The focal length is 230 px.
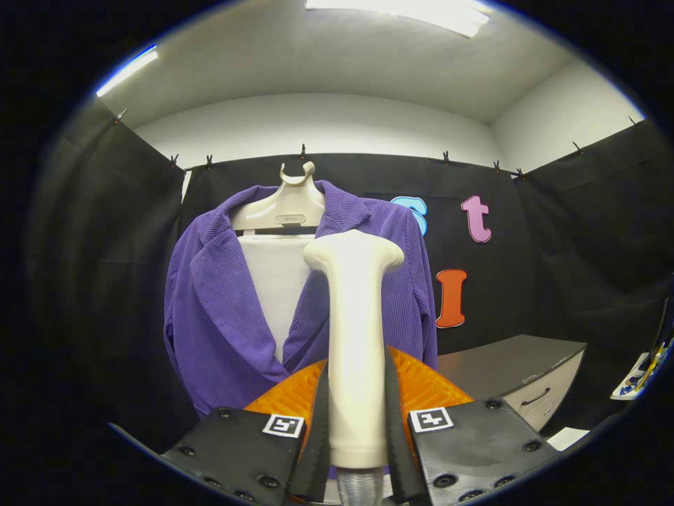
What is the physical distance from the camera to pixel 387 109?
1705 millimetres

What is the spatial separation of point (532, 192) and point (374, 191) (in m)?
1.093

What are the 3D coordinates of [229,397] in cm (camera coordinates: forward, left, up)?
(25.2, 17.0, -24.5)

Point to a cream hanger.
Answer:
[286,204]

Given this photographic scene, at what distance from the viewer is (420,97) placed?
5.619 feet

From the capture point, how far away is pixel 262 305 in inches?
11.95

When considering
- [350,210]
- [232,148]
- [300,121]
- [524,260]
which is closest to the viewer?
[350,210]

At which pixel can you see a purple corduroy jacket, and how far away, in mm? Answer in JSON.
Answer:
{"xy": [213, 309], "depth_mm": 275}

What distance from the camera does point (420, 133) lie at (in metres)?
1.652

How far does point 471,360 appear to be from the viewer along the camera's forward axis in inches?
20.33

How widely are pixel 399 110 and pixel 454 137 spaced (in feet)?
1.950

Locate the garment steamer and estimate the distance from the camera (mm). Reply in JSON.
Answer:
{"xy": [355, 316], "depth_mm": 125}

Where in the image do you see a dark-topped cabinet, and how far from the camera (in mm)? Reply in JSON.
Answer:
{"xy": [521, 369], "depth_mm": 364}

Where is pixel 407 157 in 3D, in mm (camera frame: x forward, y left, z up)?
(1179, -394, 643)

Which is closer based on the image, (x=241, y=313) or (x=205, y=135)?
(x=241, y=313)

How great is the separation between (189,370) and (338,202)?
395 millimetres

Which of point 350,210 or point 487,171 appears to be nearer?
point 350,210

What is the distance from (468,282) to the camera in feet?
3.238

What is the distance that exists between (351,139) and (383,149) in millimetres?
259

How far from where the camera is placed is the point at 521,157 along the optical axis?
4.888 feet

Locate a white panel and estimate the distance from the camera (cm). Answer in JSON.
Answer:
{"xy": [276, 281], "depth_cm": 31.8}

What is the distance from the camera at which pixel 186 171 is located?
113.7 cm
